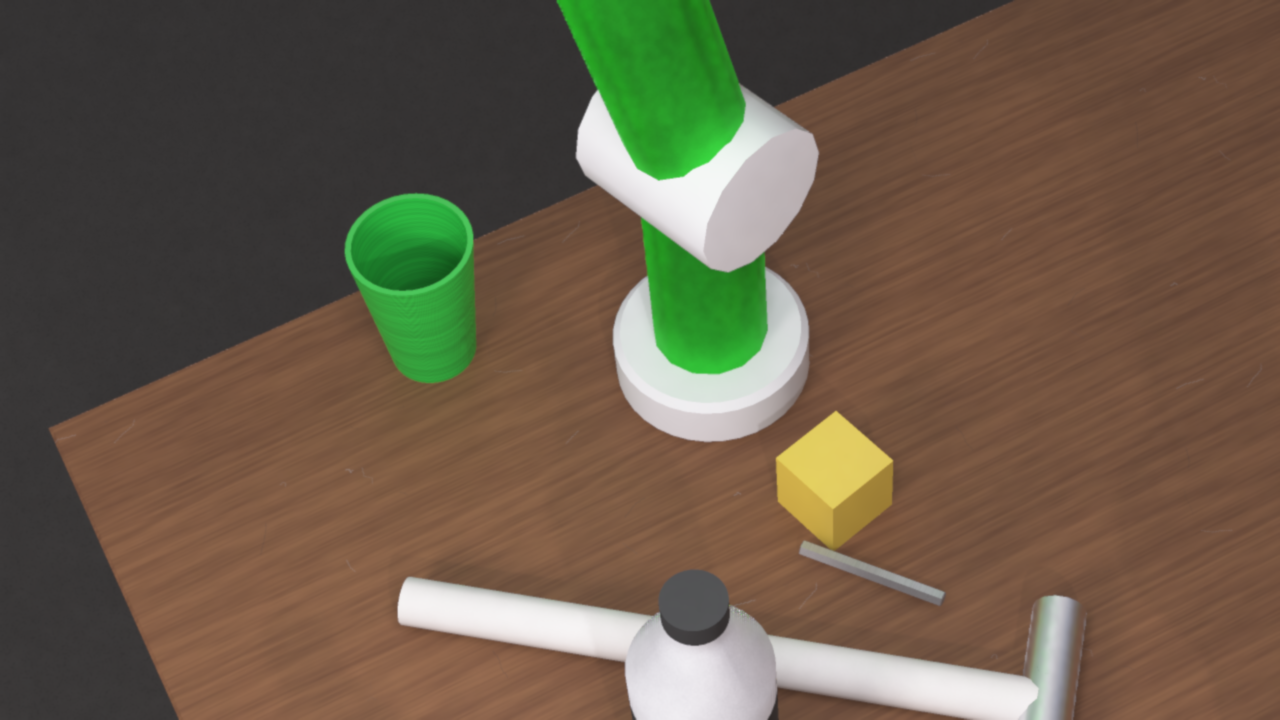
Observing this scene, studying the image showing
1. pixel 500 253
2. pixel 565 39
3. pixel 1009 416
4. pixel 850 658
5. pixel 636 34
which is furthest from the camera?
pixel 565 39

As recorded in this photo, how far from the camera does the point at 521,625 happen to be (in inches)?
47.62

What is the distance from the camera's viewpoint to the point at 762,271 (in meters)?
1.24

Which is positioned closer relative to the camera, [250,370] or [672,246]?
[672,246]

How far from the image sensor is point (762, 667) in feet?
3.44

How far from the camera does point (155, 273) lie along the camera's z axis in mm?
2374

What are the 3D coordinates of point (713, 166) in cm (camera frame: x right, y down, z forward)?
(3.5, -9.1, 112.5)

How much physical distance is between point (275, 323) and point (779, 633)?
1.20m

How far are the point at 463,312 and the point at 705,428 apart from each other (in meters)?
0.14

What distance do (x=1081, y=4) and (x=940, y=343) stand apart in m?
0.27

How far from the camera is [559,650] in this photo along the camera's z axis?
3.988ft

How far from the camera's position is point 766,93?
96.64 inches

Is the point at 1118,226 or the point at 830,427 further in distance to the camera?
the point at 1118,226

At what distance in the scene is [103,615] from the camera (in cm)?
215.0

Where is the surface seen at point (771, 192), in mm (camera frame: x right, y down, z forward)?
(64, -81, 1158)

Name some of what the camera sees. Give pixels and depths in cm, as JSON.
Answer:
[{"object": "block", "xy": [834, 481], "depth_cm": 122.3}]

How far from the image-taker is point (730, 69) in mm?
1109

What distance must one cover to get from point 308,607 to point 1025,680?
0.37 meters
